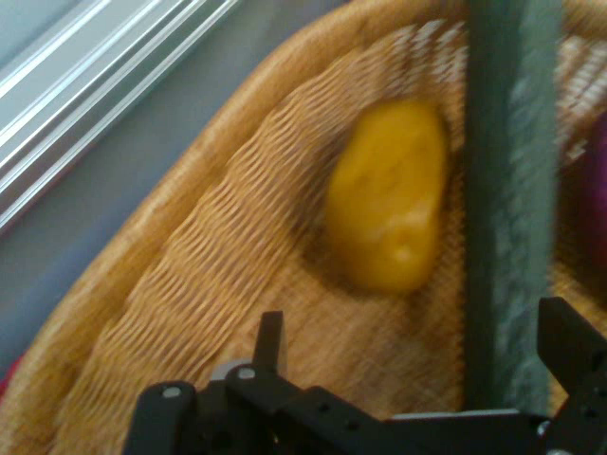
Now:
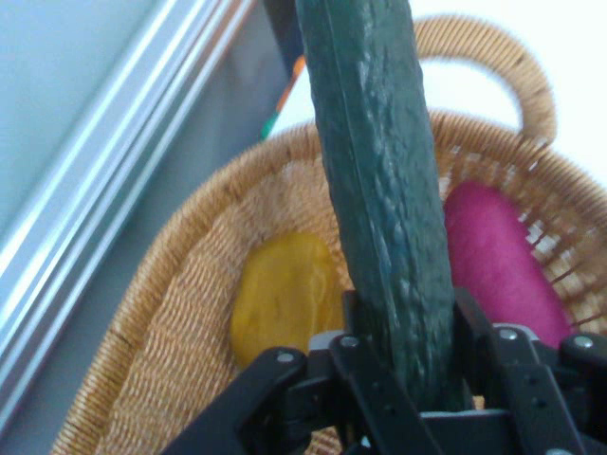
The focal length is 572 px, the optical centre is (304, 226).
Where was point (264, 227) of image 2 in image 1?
[372, 92]
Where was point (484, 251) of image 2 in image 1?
out of view
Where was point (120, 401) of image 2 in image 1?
[183, 230]
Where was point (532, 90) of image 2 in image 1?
out of view
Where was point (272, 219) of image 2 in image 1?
[385, 86]
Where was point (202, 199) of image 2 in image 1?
[335, 24]
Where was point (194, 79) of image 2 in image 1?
out of view
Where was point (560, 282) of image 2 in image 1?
out of view
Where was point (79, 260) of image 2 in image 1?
[105, 98]
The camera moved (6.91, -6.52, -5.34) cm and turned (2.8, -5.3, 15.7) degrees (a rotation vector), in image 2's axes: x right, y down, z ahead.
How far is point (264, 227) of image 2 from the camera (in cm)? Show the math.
Match in image 1: (372, 92)
Lens distortion: small
With the camera's turn undone = (372, 92) rotated by (-2.8, 5.3, -15.7) degrees = (389, 99)
Disparity in y = 99 - 227 = -128 px
Pixels from centre = 99 - 226 = -127 px
Depth = (focal length * move down - pixels from centre * move ahead) / disparity = (572 * (-6.52) - (-127) * (-5.34)) / (-128) = (-3729.44 - 678.18) / (-128) = -4407.62 / (-128) = 34.4 cm
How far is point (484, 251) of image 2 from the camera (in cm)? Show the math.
Match in image 1: out of view, so can't triangulate
Estimated depth ≈ 29.5 cm
